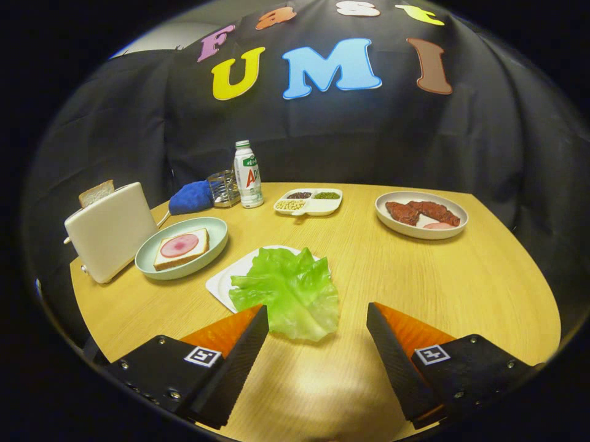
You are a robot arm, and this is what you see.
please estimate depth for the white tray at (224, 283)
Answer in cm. 25.6 cm
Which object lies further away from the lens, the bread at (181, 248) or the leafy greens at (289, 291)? The bread
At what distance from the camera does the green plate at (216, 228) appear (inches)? 16.0 in
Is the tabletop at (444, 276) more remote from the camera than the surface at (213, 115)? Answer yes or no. No
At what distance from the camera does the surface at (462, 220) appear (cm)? 30.5 cm
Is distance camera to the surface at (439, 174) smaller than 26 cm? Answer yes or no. No
